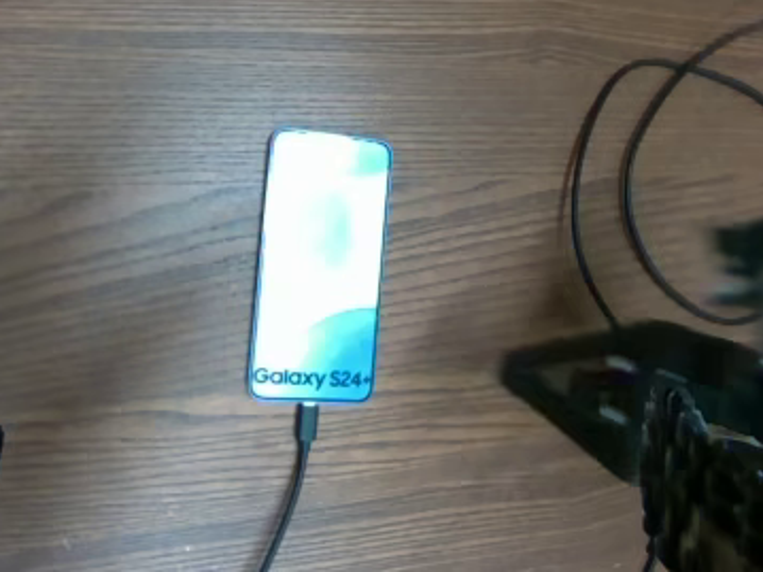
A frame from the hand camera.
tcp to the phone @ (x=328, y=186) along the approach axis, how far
Close to 0.304 metres.
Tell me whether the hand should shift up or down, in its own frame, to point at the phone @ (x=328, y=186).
Go down.
